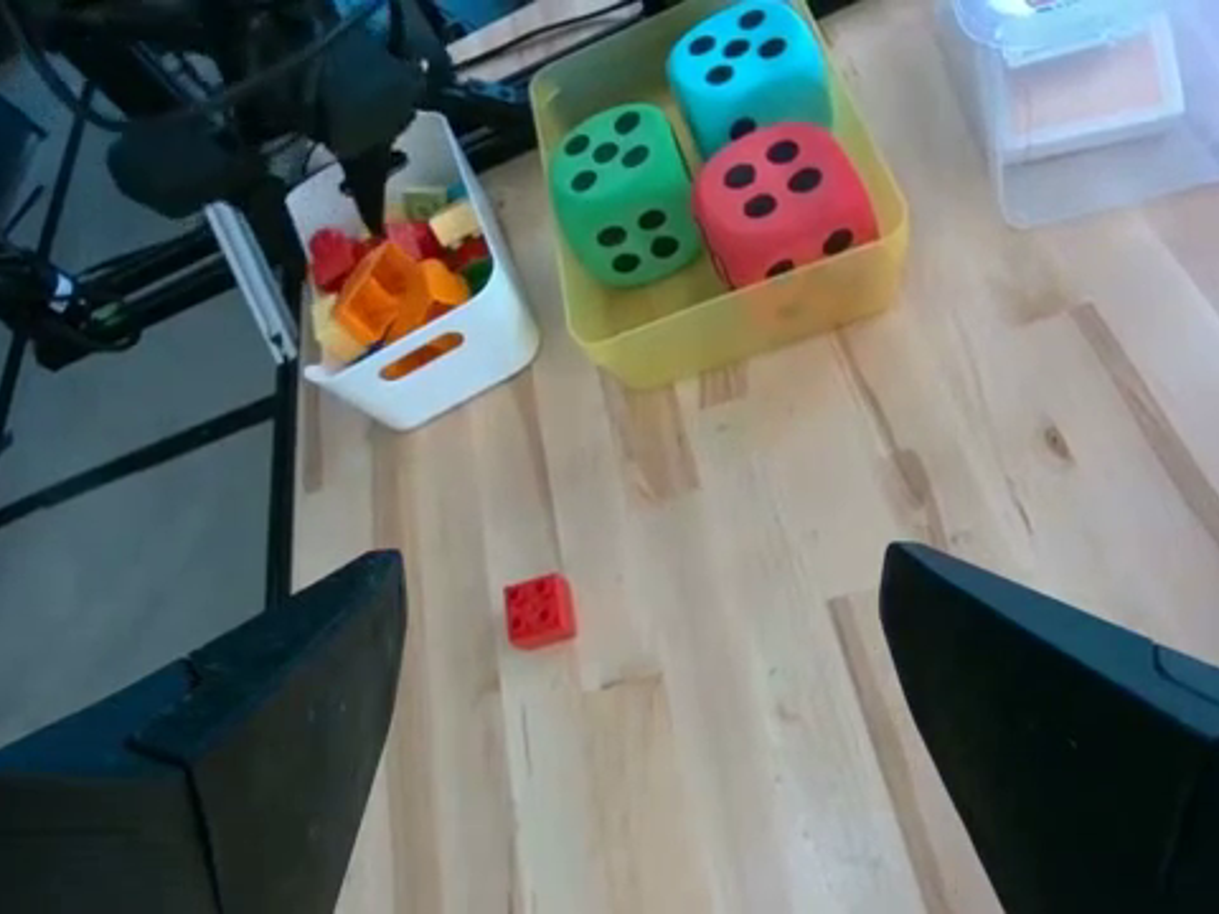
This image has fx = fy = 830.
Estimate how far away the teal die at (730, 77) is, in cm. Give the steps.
Actual span ~ 8.5 cm
Opposite edges: (674, 91), (820, 57)
Apparent span = sqrt((820 - 674)**2 + (91 - 57)**2) = 150 px
Distance from the camera = focal length * actual span / apparent span = 830 * 8.5 / 150 = 47.0 cm
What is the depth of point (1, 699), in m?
1.81
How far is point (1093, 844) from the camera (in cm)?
7.1
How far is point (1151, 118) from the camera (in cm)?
43.8
